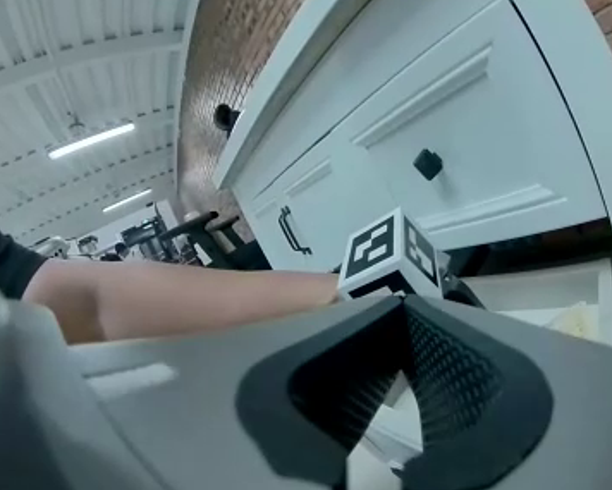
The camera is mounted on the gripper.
> Which of the two, the surface at 427,353 or the surface at 478,284, is further from the camera?
the surface at 478,284
> Which of the two, the surface at 449,71 or the surface at 504,286, is further from the camera?
the surface at 504,286
> Which of the two, the surface at 554,104 or the surface at 456,79, is further from the camera?
the surface at 456,79
> Find the depth of the surface at 418,286. Measure in centimeters.
18.9 cm
